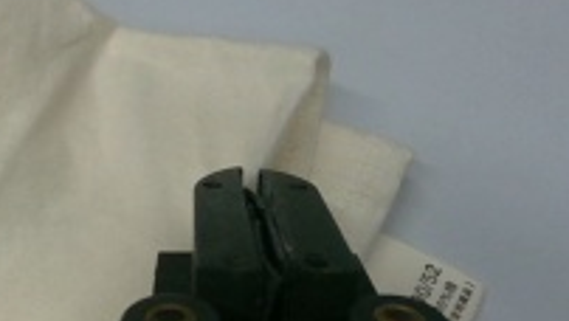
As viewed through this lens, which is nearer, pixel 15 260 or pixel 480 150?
pixel 15 260

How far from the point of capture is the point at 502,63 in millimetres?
147

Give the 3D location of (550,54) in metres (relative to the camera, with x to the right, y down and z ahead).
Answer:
(0.059, -0.024, 0.149)

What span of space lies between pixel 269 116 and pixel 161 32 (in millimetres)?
45

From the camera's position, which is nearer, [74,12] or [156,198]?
[156,198]

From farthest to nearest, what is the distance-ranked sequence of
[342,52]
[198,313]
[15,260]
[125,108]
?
[342,52] → [125,108] → [15,260] → [198,313]

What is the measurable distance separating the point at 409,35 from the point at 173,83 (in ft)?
0.194

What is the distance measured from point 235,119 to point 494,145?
0.056 meters

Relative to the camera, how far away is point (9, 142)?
115 mm

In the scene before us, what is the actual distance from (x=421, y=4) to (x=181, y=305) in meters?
0.111

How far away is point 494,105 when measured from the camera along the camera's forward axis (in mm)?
141

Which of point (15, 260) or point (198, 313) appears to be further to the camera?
point (15, 260)

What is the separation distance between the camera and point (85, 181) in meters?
0.111

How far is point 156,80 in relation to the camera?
12.7 centimetres

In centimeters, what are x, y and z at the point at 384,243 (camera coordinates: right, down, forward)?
(1.9, 1.6, 12.1)

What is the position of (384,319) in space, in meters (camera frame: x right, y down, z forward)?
(0.011, 0.019, 0.073)

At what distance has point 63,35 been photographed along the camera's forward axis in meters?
0.135

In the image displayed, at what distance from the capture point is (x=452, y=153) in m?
0.133

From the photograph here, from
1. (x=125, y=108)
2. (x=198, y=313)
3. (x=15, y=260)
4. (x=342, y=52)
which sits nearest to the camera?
(x=198, y=313)

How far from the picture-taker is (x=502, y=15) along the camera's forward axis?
155mm

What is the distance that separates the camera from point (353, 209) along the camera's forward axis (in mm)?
123
